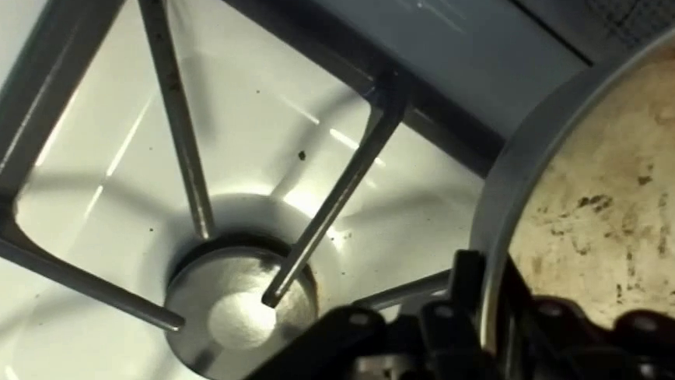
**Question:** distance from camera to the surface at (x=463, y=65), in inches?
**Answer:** About 9.3 in.

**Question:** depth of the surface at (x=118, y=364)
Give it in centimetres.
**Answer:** Around 28.3 cm.

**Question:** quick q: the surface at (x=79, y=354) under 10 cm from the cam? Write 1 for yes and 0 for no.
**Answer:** 0

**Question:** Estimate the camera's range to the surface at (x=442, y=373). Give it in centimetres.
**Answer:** Roughly 9.7 cm.

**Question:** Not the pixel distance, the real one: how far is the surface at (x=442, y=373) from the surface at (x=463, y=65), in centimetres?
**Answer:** Best guess: 16.6 cm.

